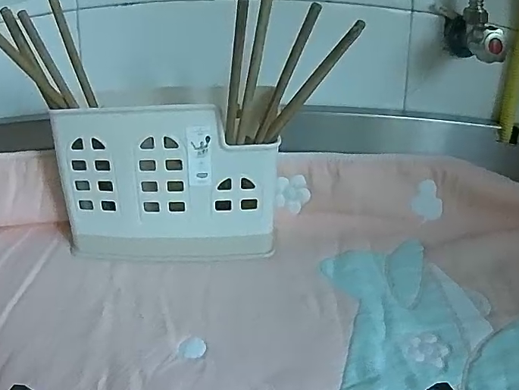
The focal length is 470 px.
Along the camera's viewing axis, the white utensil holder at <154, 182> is 386 millimeters out.
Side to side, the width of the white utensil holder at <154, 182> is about 189 millimeters.
